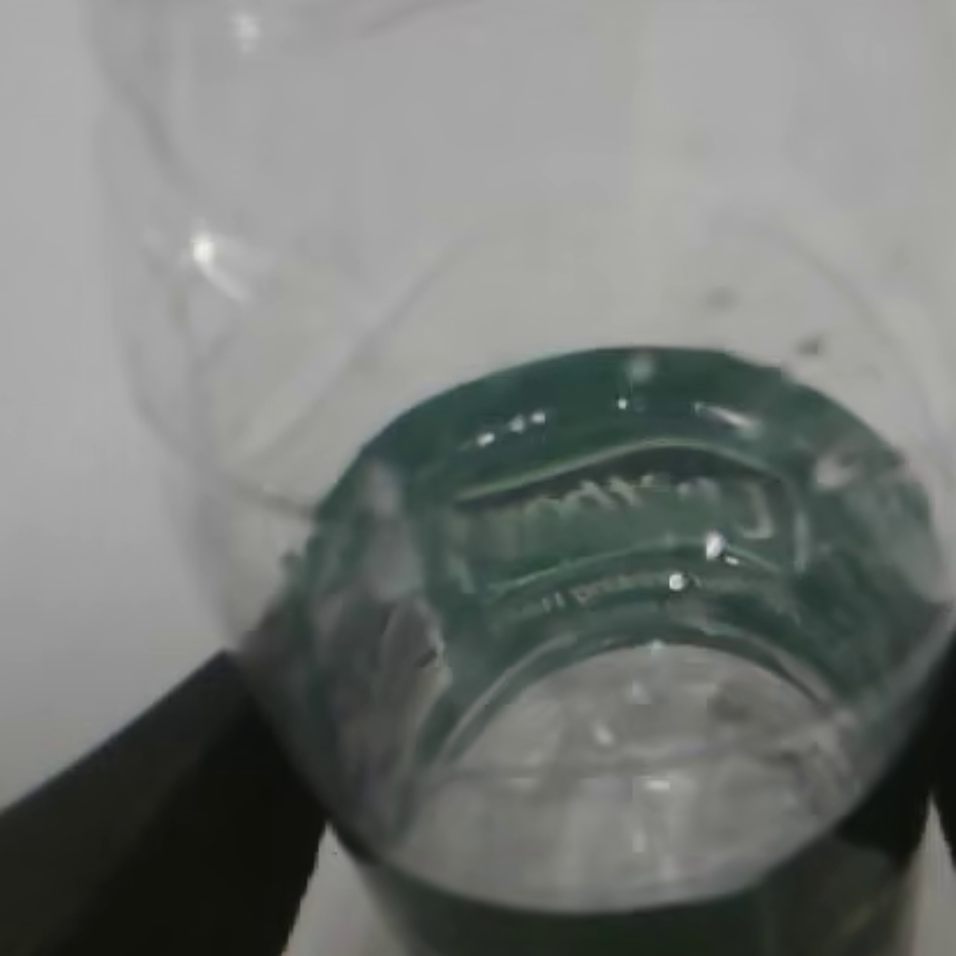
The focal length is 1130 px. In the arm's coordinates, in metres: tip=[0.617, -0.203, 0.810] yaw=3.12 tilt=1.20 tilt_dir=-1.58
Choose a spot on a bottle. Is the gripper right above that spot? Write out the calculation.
Bottle: at (553, 266)
Going straight down, the gripper lands at: (640, 867)
Error right in the picture ≈ -0.017 m
Error up in the picture ≈ 0.160 m
Picture right, in the arm's axes = (cos(yaw), sin(yaw)) = (cos(3.12), sin(3.12)) = (-1.000, 0.022)
Picture up, in the arm's axes = (-sin(yaw), cos(yaw)) = (-0.022, -1.000)
Move = error right · picture right + error up · picture up = -0.017 · (-1.000, 0.022) + 0.160 · (-0.022, -1.000) = (0.013, -0.160) m
New position = tip + move = (0.617, -0.203) + (0.013, -0.160) = (0.630, -0.363) m
Length of the move = √(0.013² + (-0.160)²) = 0.161 m
Lined up (within 0.02 m)? 0.161 ≥ 0.02, so no
